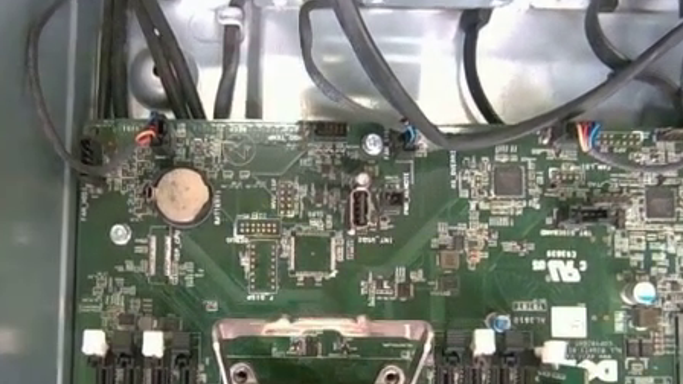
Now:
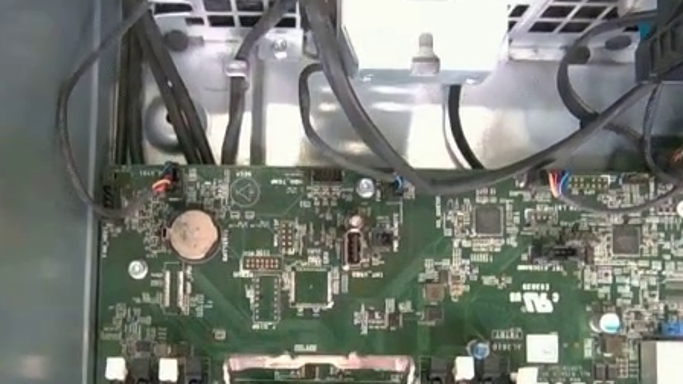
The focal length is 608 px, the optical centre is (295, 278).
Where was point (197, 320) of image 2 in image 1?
[186, 291]
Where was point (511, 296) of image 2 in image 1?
[534, 264]
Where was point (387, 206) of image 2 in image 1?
[397, 165]
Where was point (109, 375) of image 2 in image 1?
[86, 350]
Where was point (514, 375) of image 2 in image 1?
[539, 350]
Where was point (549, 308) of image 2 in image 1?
[576, 277]
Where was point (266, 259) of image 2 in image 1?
[262, 223]
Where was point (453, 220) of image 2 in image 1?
[470, 180]
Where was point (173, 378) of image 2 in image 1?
[158, 353]
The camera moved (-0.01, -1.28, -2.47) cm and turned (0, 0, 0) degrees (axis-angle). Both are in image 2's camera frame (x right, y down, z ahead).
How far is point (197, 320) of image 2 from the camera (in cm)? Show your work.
In image 1: (186, 291)
Lens distortion: small
Corrected for the turn = (186, 291) rotated by (0, 0, 0) degrees = (186, 291)
Shift in y = 291 - 320 = -29 px
Pixels from centre = 291 - 278 = 13 px
Depth = (focal length * move down - pixels from centre * move ahead) / shift = (608 * (-1.28) - 13 * (-2.47)) / (-29) = (-778.24 - (-32.11)) / (-29) = -746.13 / (-29) = 25.7 cm
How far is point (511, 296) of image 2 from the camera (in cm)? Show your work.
In image 1: (534, 264)
Lens distortion: small
Corrected for the turn = (534, 264) rotated by (0, 0, 0) degrees = (534, 264)
Shift in y = 264 - 296 = -32 px
Pixels from centre = 264 - 278 = -14 px
Depth = (focal length * move down - pixels from centre * move ahead) / shift = (608 * (-1.28) - (-14) * (-2.47)) / (-32) = (-778.24 - 34.58) / (-32) = -812.82 / (-32) = 25.4 cm
